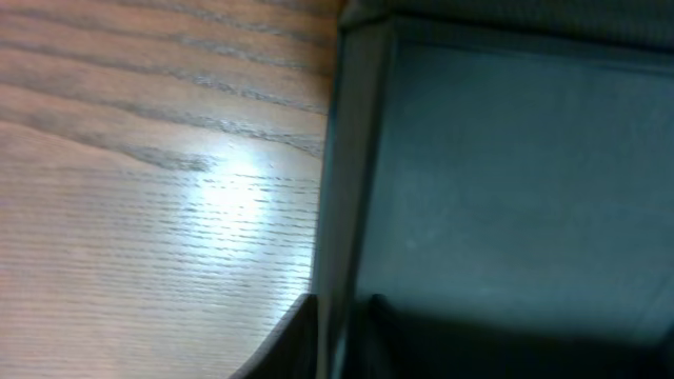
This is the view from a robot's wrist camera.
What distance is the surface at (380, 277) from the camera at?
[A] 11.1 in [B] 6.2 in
[B]
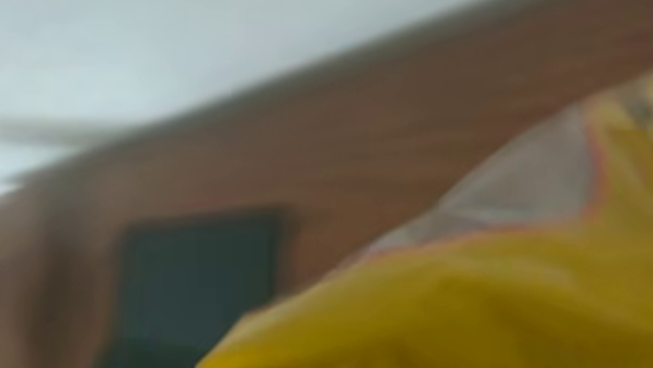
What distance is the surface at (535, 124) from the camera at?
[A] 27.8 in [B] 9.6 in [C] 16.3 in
[B]
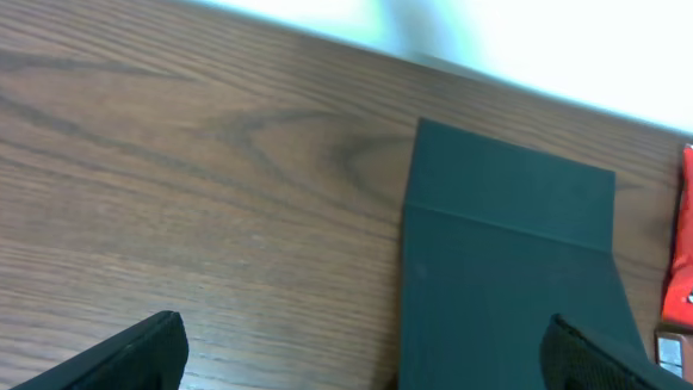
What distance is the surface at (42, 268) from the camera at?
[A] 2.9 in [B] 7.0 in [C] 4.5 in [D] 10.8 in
[D]
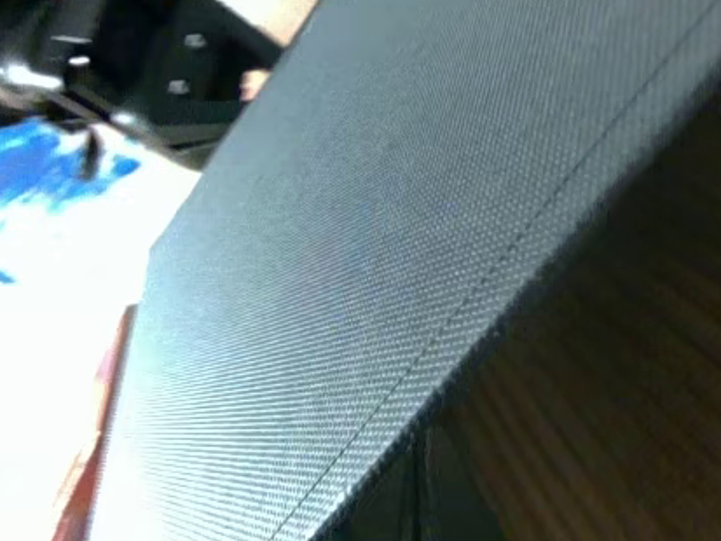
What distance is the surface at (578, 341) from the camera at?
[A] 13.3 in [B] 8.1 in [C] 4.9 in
[C]
